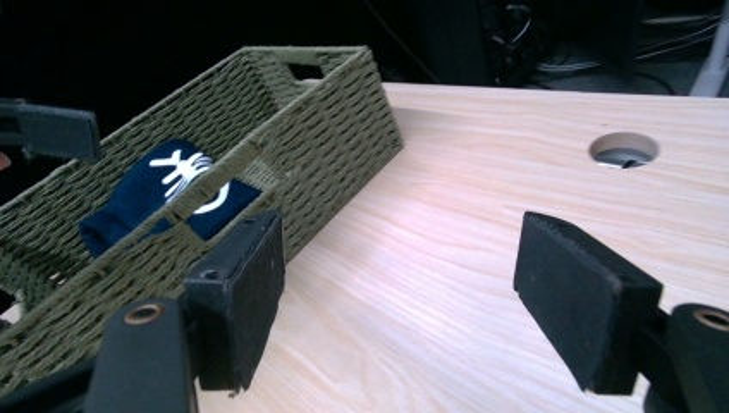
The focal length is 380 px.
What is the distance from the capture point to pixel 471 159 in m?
0.377

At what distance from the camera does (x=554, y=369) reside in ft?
0.715

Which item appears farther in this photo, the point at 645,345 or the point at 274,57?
the point at 274,57

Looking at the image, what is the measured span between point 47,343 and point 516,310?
309 millimetres

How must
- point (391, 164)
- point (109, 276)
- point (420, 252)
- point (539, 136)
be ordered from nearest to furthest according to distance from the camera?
point (109, 276) < point (420, 252) < point (539, 136) < point (391, 164)

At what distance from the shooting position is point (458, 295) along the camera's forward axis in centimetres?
27.4

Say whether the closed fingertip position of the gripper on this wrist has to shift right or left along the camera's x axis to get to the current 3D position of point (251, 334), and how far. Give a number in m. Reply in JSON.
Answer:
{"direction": "left", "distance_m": 0.032}

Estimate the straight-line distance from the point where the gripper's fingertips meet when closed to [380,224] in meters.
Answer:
0.243

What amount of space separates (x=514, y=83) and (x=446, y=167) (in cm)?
133.4

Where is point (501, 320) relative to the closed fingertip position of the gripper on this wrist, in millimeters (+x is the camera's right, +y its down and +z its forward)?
(83, 70, 137)

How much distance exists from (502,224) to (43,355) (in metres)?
0.338

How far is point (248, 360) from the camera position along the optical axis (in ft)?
0.243

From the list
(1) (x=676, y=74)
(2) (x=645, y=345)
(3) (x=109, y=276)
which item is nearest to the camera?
(2) (x=645, y=345)

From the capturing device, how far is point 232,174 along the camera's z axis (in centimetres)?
29.8

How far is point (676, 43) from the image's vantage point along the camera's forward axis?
1.391 metres

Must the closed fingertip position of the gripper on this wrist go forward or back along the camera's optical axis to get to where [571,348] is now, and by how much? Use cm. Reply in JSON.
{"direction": "back", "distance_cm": 3.6}

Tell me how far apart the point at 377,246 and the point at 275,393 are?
0.463 ft

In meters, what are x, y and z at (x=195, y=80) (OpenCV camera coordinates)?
(-0.226, -0.169, 0.498)

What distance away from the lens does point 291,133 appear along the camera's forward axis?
32.7 cm

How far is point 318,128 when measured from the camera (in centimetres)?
34.5

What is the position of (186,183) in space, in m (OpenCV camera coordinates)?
(-0.199, -0.026, 0.418)

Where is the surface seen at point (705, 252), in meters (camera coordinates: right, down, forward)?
(0.216, 0.029, 0.235)

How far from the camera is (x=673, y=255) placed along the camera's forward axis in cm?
24.0

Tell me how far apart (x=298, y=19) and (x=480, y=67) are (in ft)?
2.198

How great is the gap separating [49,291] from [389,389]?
0.402 metres

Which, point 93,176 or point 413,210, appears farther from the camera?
point 93,176

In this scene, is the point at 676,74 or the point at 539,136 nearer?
the point at 539,136
